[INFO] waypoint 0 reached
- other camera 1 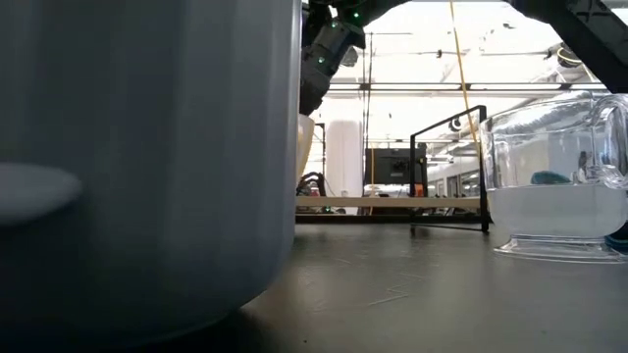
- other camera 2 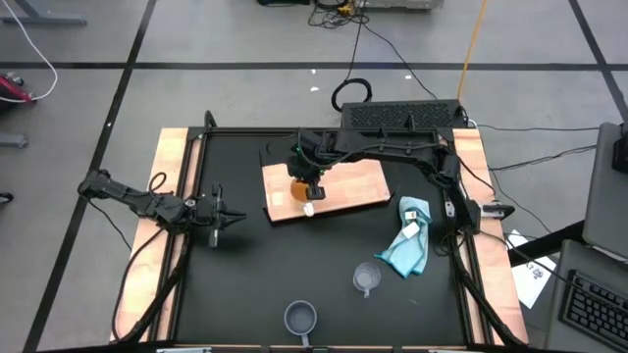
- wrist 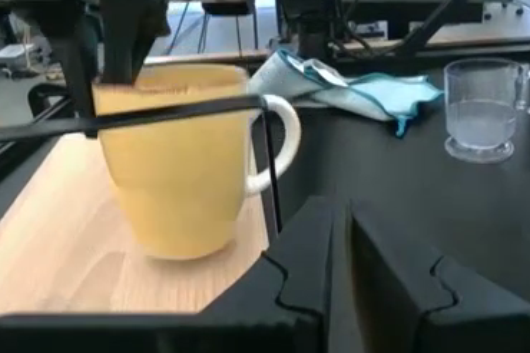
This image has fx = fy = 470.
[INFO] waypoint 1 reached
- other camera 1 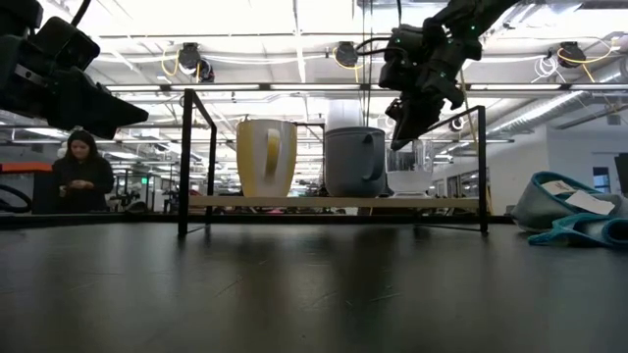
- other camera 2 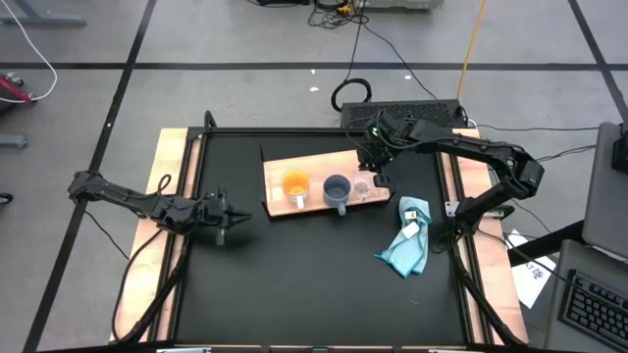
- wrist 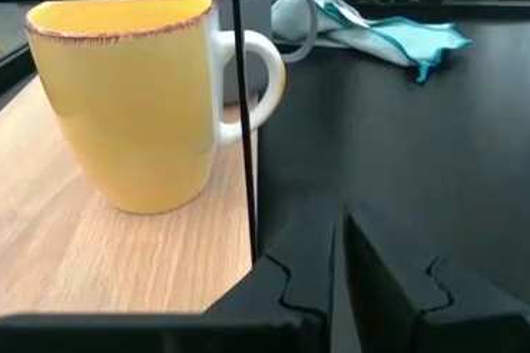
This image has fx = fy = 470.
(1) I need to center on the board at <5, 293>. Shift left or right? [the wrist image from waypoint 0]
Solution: left
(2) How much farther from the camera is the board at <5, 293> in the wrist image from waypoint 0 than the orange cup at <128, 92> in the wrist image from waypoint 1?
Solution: 3.2 inches
